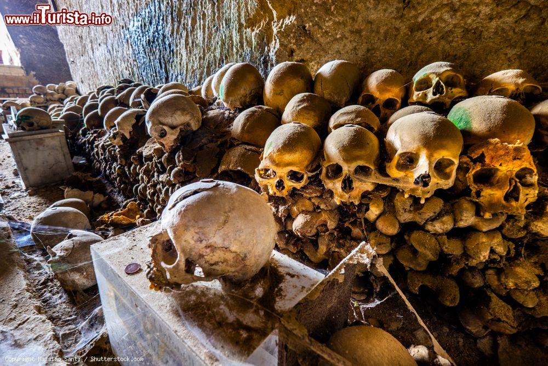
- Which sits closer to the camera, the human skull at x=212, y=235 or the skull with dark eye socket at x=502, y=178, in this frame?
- The closer one is the human skull.
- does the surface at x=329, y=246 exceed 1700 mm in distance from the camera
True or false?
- false
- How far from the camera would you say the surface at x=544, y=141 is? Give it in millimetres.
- The camera is 530 mm from the surface at x=544, y=141.
